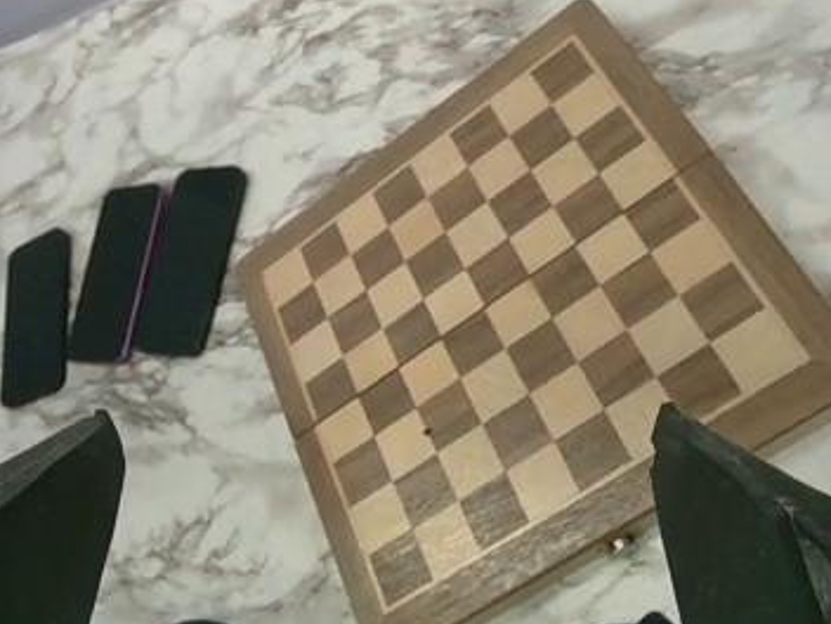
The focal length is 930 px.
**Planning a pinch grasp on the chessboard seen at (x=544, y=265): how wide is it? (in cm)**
28.6

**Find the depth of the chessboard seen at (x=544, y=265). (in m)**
0.510

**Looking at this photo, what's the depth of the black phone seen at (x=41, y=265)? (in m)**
0.784

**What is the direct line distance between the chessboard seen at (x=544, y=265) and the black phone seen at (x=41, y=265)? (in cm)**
47.7

